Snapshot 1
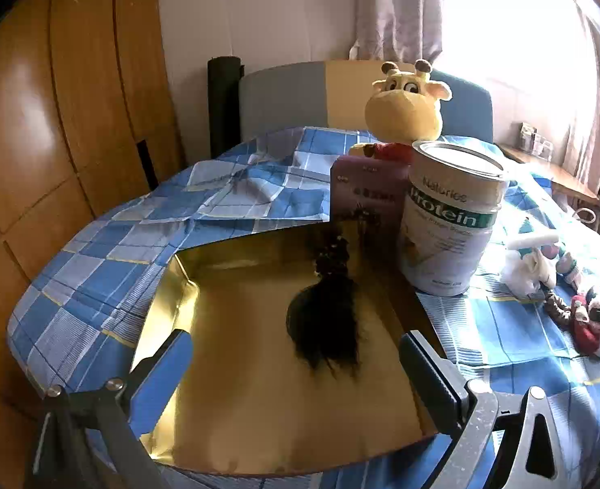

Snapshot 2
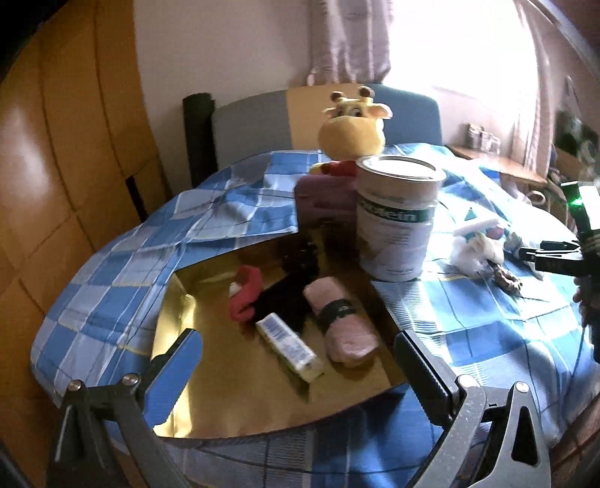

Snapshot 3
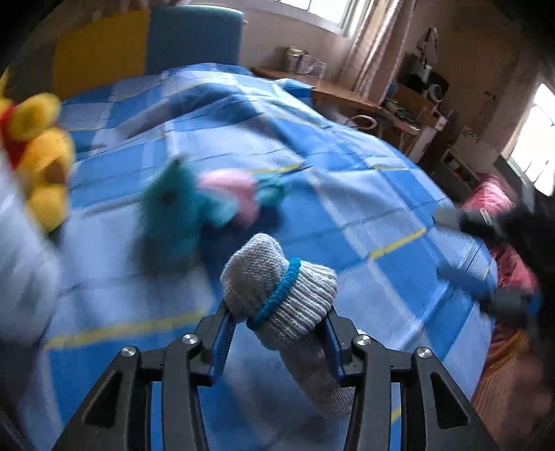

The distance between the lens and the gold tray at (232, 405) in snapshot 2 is 219 mm.
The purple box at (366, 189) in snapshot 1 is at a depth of 318 mm.
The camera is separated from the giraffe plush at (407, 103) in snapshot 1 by 254 mm.
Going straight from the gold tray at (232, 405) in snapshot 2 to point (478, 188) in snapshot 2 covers 784 mm.
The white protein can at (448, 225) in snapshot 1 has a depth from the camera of 229 mm.
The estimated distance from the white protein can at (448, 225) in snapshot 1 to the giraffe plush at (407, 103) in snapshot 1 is 158 mm.
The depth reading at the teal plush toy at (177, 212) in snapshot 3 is 151 mm.
